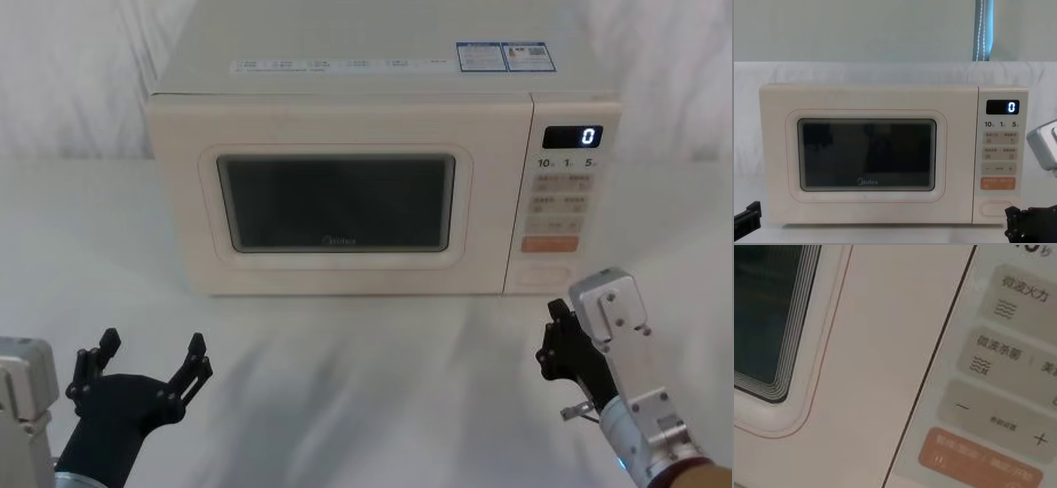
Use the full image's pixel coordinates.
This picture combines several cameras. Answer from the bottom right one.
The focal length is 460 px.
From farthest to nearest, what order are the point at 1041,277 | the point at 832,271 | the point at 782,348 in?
the point at 782,348 > the point at 832,271 > the point at 1041,277

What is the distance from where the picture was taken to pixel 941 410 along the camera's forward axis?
218 millimetres

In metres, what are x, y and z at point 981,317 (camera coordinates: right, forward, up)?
(0.037, 0.201, 0.021)

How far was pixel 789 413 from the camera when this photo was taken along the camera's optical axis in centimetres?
24.2

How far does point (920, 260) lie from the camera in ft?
0.66

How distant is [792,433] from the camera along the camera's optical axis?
0.24m

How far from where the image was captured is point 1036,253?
0.617 ft

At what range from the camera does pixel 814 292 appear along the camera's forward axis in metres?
0.22

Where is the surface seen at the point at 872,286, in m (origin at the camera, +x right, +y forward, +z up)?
(-0.010, 0.210, 0.034)

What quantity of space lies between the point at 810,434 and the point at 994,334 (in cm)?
10.8

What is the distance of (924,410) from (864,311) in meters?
0.05

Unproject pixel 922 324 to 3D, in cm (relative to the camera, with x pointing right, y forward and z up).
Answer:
(1.2, 20.9, 1.8)

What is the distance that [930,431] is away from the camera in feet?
0.73

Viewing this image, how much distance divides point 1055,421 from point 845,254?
119mm

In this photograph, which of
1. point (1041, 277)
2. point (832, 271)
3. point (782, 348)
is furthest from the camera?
point (782, 348)

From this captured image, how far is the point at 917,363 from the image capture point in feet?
0.70

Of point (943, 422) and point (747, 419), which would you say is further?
point (747, 419)

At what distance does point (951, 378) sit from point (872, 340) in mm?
40

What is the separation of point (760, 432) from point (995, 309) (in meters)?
0.14

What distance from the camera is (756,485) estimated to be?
0.862 ft

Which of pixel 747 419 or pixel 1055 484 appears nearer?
pixel 1055 484

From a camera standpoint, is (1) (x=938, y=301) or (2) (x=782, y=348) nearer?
(1) (x=938, y=301)

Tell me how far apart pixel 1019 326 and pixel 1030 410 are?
39mm
